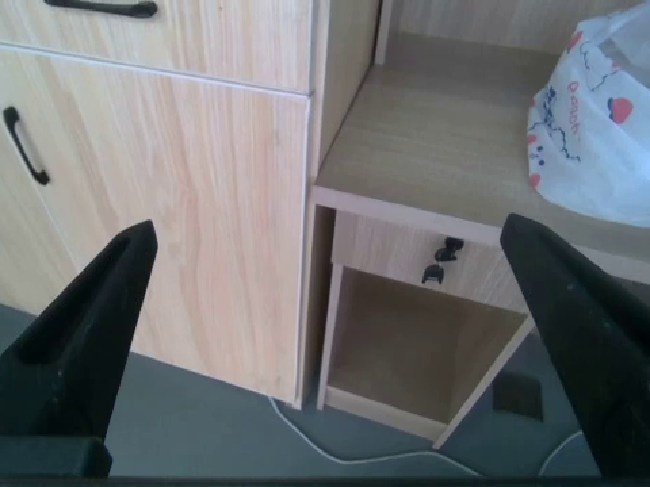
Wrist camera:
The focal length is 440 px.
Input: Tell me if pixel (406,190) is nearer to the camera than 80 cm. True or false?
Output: true
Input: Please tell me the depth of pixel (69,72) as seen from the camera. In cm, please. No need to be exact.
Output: It's 49 cm away.
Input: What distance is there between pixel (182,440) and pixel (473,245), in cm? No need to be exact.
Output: About 78 cm.
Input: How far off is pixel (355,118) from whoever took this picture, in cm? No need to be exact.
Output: Maybe 61 cm.
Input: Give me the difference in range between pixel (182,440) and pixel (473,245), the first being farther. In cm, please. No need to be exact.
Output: 42 cm behind.
